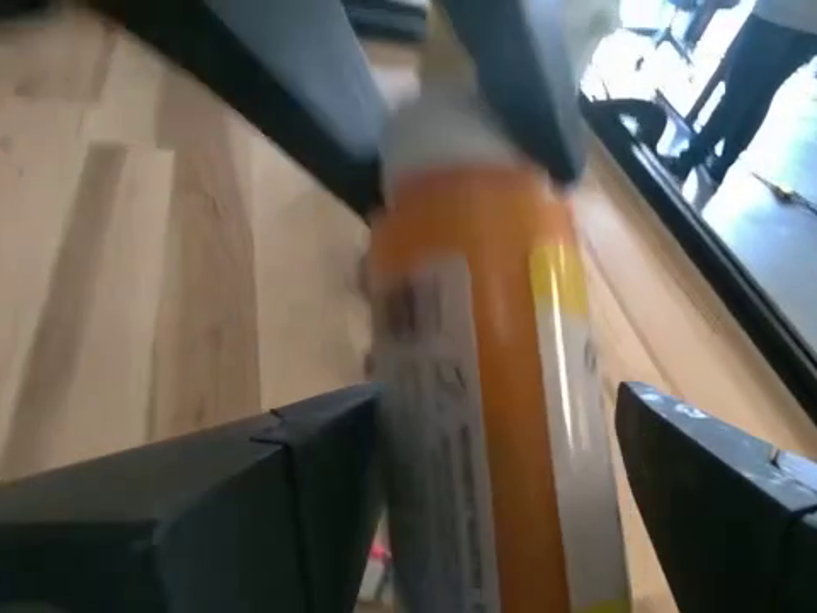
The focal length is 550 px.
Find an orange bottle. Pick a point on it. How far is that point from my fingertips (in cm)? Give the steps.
Where the fingertips would meet: pixel (516, 401), depth: about 10.9 cm
Orange bottle: pixel (504, 508), depth: about 6.7 cm
Ahead = object depth - fingertip depth = 6.7 - 10.9 = -4.2 cm
Right of the fingertips: about -0.6 cm
Down from the fingertips: about 0.6 cm
Distance = sqrt(ahead^2 + right^2 + down^2) = sqrt((-4.2)^2 + (-0.6)^2 + 0.6^2) = 4.3 cm
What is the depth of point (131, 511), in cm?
4.4
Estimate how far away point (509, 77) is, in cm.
7.8
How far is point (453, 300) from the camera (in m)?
0.073
